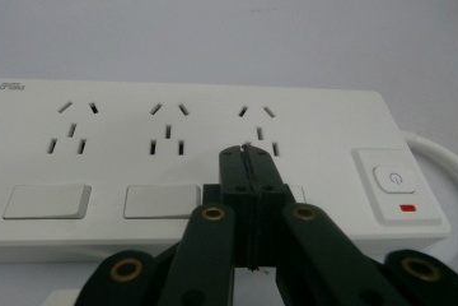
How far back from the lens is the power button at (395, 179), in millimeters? 123 mm
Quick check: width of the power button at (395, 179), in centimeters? 1.8 cm
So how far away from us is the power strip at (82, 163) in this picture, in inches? 4.6 in
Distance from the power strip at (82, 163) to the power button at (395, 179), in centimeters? 13.8 cm
